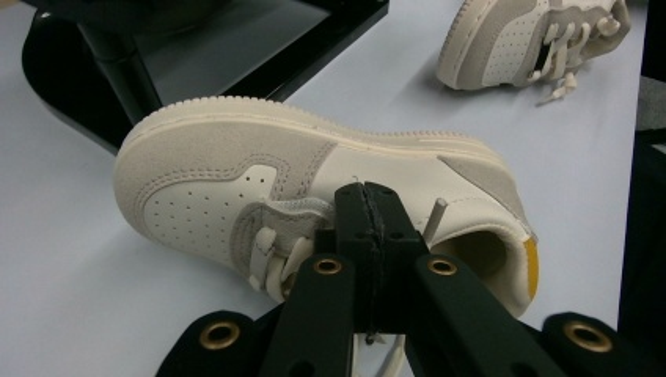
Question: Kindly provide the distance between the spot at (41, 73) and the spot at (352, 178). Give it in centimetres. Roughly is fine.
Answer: 26cm

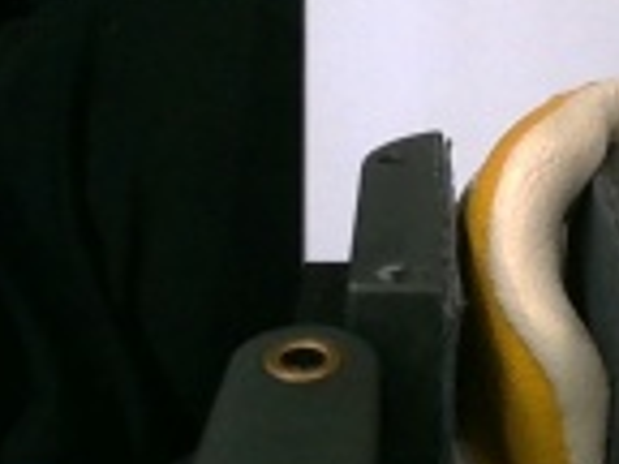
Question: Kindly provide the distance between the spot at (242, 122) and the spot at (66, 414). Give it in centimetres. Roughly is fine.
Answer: 11cm

